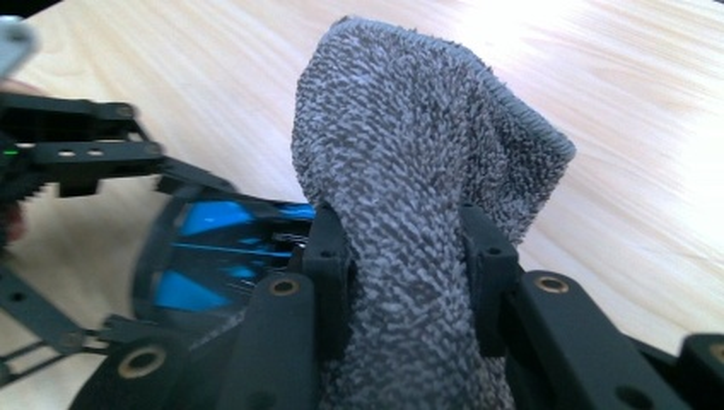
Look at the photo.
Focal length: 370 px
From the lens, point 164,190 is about 7.3 inches away.
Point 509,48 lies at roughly 9.8 inches from the camera.
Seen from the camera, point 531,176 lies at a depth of 4.2 inches.
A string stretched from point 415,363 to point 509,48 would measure 9.7 inches.
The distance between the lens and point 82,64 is 11.3 inches.
